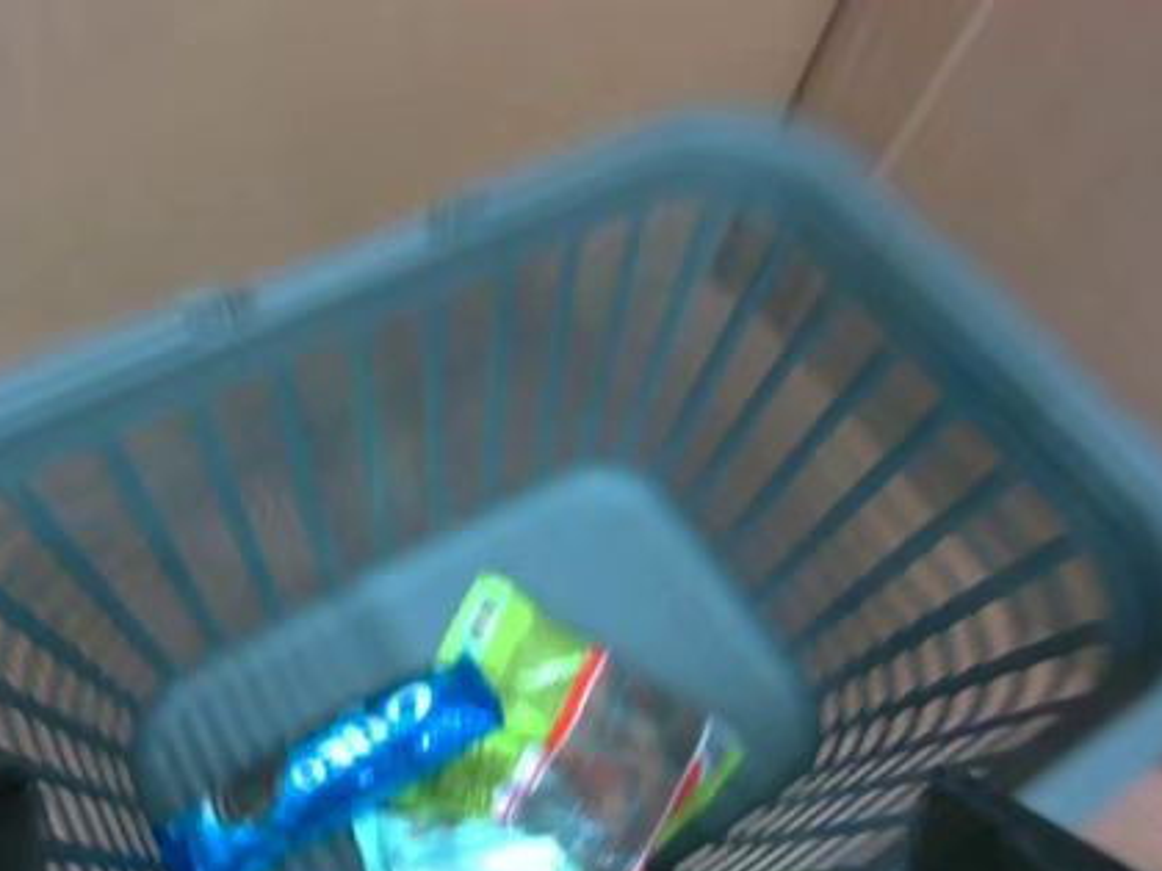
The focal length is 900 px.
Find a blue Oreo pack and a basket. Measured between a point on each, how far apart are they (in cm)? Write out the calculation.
Blue Oreo pack: pixel (410, 731), depth ≈ 47.4 cm
Basket: pixel (657, 385), depth ≈ 51.6 cm
Gap in the image plane ≈ 23.3 cm
Depth gap = 51.6 − 47.4 = 4.2 cm
Total distance = √(gap in the image plane² + depth gap²) = √(23.3² + 4.2²) = 23.7 cm
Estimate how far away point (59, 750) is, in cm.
38.9
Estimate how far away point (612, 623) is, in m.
0.55
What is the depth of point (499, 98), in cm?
47.2
